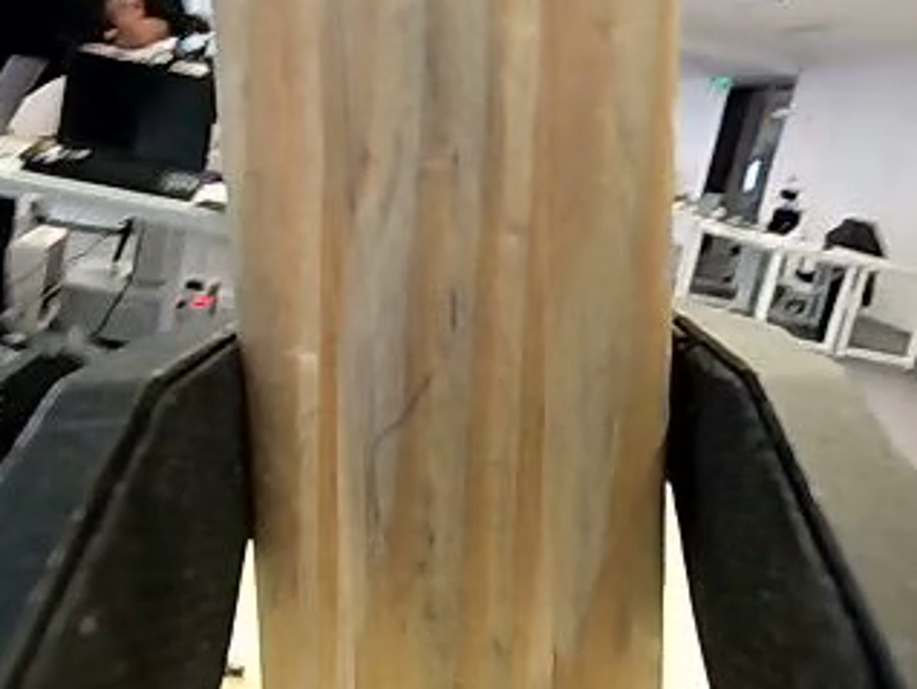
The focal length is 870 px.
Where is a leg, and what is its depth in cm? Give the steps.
Location: (451, 353)
Edge pixels: (252, 360), (667, 360)
Size in pixels = 667 - 252 = 415 px
True size ~ 4.1 cm
Distance = focal length * true size / size in pixels = 870 * 4.1 / 415 = 8.6 cm
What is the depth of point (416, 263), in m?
0.081
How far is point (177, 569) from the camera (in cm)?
7.4
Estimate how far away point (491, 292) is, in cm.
8.0
